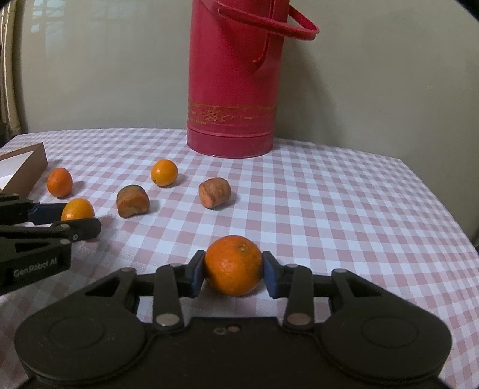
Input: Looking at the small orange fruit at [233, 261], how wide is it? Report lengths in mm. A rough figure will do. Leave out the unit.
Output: 33
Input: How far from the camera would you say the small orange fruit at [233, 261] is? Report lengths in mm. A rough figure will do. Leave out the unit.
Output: 121
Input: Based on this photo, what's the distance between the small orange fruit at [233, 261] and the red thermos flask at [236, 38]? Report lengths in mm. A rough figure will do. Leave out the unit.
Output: 271
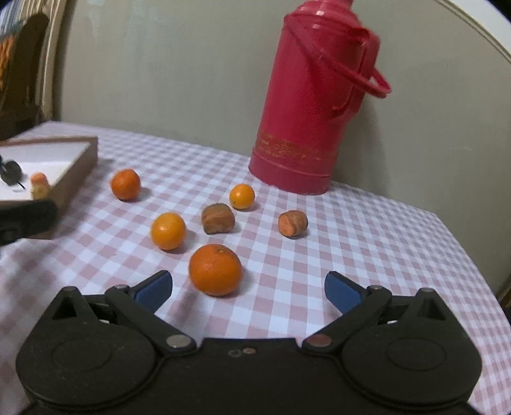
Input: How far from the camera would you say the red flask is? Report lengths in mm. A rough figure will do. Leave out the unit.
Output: 280
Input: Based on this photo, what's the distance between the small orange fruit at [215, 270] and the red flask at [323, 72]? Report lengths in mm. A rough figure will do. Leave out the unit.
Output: 295
